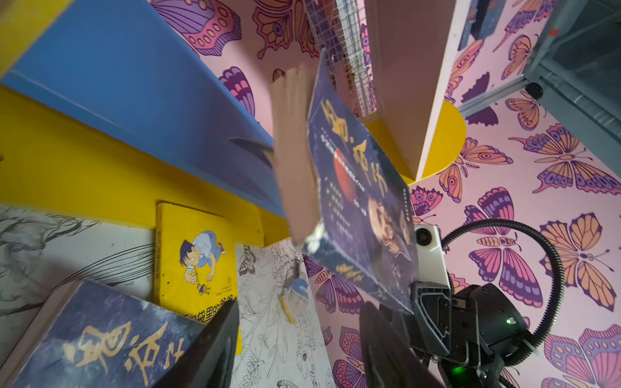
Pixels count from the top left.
[INFO] TCP aim correction toward the dark portrait book at 100,338: left: 168 mm; down: 103 mm
[INFO] fingertips to the yellow cartoon-boy book at 195,282: 282 mm
[INFO] wrist-cam vertical offset from the gripper axis to the cover at 363,243: up: 4 mm
[INFO] the cover at 363,243 lateral side relative to the gripper: right
[INFO] end effector to the dark portrait book at 100,338 axial: 53 mm
[INFO] fingers to the cover at 363,243 forward along the tool axis: 39 mm
